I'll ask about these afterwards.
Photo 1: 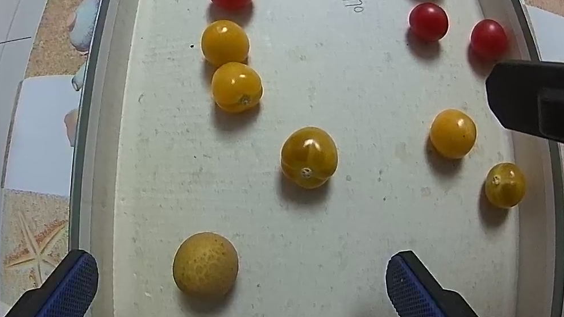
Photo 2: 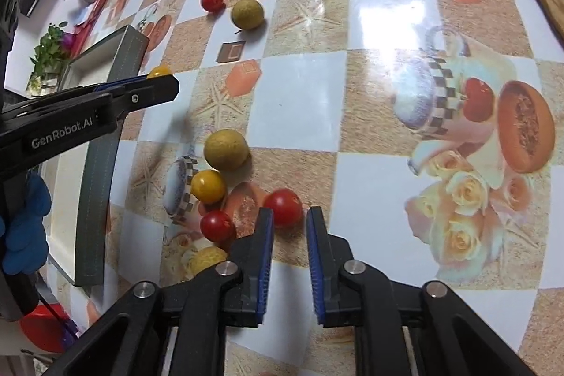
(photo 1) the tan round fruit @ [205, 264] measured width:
2.5 cm
